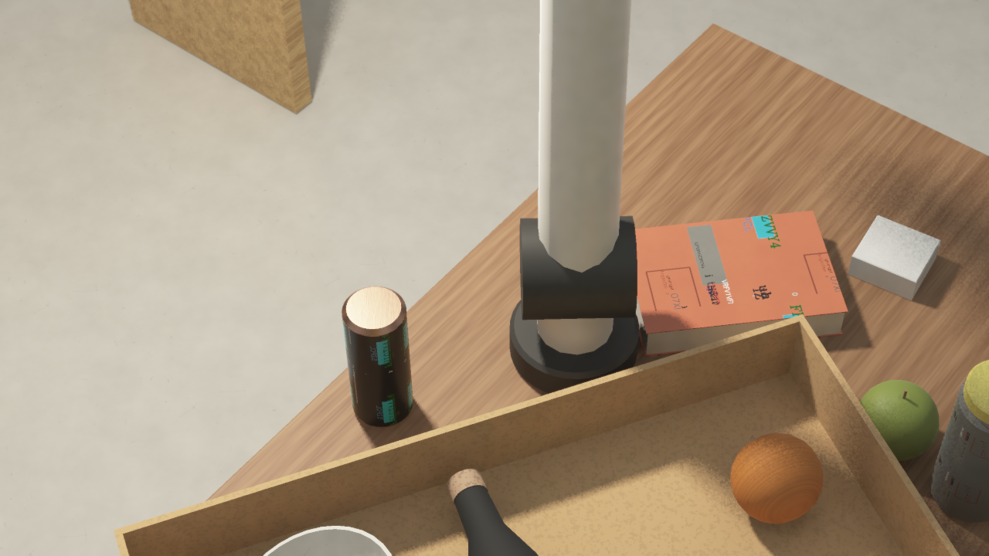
In this image, is pixel (743, 475) over 90 cm away from the camera?
a) Yes
b) No
Answer: a
Length of the straight line joining the book located at (732, 280) and the can located at (378, 355)?
a) 75 cm
b) 16 cm
c) 35 cm
d) 162 cm
Answer: c
How far are the box located at (894, 257) and pixel (464, 527) from each other?
a) 26 cm
b) 49 cm
Answer: b
how far away is the can located at (378, 355) from the camera in this shot
a) 140 cm
b) 230 cm
c) 376 cm
d) 616 cm
Answer: a
At what distance from the camera does the box located at (894, 257) appear?
a) 157 cm
b) 1054 cm
c) 296 cm
d) 559 cm
Answer: a
How far does the camera sit from the book located at (732, 280)?
a) 321 cm
b) 154 cm
Answer: b
How far is pixel (743, 475) away from pixel (299, 262)?
a) 27 cm
b) 121 cm
c) 57 cm
Answer: b
